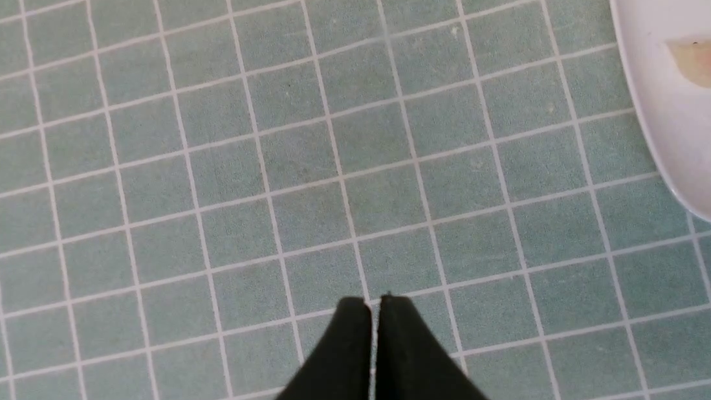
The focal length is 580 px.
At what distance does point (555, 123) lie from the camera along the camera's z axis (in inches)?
13.59

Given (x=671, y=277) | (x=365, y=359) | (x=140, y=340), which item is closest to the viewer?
(x=365, y=359)

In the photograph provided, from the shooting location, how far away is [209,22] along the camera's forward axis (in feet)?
1.248

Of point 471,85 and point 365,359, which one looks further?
point 471,85

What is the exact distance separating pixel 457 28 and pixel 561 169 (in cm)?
10.7

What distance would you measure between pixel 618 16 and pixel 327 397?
0.319m

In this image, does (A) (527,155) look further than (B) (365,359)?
Yes

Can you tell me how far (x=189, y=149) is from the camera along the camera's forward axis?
14.78 inches

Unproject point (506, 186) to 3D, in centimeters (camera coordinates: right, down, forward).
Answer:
(9.0, -0.8, 34.7)

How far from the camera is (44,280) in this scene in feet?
1.247

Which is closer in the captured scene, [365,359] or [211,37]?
[365,359]

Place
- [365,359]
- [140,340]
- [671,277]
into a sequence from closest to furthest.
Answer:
[365,359] → [671,277] → [140,340]

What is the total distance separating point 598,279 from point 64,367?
0.331m

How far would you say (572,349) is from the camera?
0.335 m

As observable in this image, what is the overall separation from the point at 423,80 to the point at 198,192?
0.158 meters

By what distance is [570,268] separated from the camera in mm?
338

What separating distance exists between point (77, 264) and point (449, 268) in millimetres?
236

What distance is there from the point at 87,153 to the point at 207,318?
135mm

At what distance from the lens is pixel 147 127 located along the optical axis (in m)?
0.380

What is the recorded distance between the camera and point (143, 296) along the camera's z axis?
37.1 cm

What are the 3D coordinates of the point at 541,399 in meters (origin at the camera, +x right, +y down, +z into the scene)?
(0.106, 0.114, 0.336)

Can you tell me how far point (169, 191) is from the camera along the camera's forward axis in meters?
0.375

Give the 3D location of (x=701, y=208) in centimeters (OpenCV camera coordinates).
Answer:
(18.2, 0.5, 30.8)
